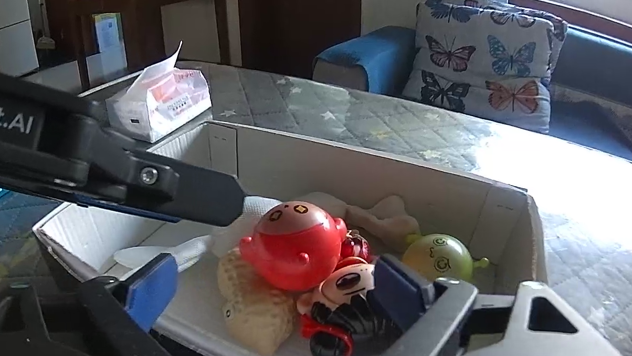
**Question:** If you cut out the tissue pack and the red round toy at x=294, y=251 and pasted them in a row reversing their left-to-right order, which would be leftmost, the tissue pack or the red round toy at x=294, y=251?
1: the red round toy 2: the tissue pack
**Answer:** 1

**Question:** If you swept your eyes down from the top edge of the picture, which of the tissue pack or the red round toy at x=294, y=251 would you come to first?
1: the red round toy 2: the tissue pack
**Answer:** 2

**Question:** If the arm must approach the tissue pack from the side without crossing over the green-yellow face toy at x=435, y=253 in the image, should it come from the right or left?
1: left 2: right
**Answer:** 1

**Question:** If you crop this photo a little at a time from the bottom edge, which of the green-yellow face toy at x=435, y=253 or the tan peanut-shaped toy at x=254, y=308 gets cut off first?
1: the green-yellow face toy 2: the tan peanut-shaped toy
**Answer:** 2

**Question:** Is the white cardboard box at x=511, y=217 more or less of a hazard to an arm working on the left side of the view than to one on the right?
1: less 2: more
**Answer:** 1

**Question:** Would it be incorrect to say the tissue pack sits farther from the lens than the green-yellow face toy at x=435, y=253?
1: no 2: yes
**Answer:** 1

